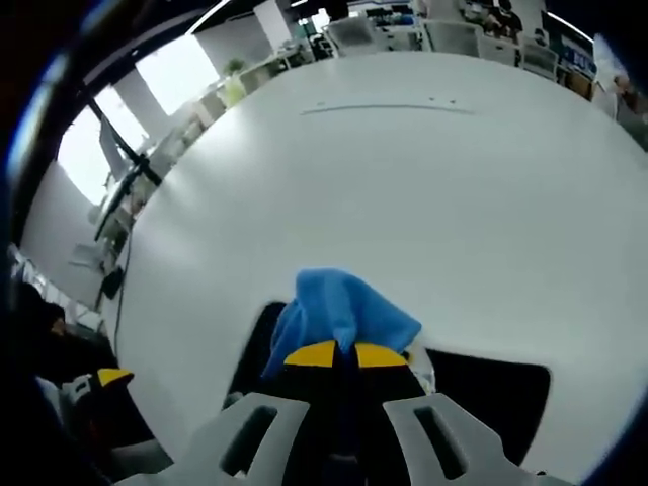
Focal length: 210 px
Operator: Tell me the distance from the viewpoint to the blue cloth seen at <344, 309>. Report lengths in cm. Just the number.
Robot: 11.8
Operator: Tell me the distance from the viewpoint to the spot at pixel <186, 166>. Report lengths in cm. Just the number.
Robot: 42.6
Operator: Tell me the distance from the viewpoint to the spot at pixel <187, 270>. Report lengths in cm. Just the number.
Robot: 22.1
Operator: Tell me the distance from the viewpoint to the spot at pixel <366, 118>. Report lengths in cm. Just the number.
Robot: 27.2
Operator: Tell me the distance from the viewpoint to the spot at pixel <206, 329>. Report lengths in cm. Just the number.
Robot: 17.2
